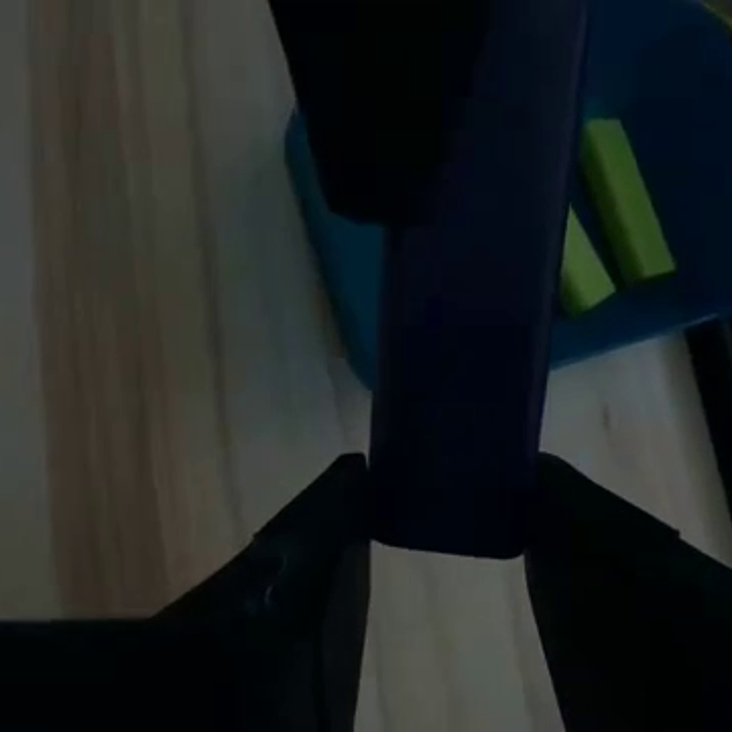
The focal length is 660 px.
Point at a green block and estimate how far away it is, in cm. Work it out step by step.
Position in the image: (617, 190)
Edge pixels: (591, 120), (650, 276)
Apparent size = sqrt((650 - 591)^2 + (276 - 120)^2) = 167 px
True size: about 7.5 cm
Distance = focal length * true size / apparent size = 660 * 7.5 / 167 = 29.6 cm
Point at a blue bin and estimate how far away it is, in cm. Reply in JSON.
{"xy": [663, 74], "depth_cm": 28.3}
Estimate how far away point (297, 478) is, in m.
0.214
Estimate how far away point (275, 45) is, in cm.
24.9
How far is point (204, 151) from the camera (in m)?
0.226
